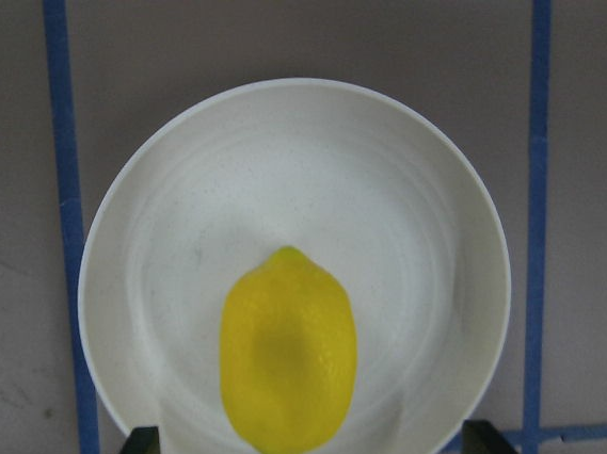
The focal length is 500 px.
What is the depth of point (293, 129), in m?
0.231
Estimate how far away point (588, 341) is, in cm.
26.9
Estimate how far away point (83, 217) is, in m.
0.236
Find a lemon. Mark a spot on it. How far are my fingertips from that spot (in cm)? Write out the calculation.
Where the fingertips would meet: pixel (307, 434), depth ≈ 16.0 cm
Lemon: pixel (288, 358), depth ≈ 18.9 cm
Forward = object depth − fingertip depth = 18.9 − 16.0 = 2.9 cm
Right of the fingertips ≈ -0.5 cm
Down from the fingertips ≈ -1.8 cm
Total distance = √(forward² + right² + down²) = √(2.9² + (-0.5)² + (-1.8)²) = 3.4 cm
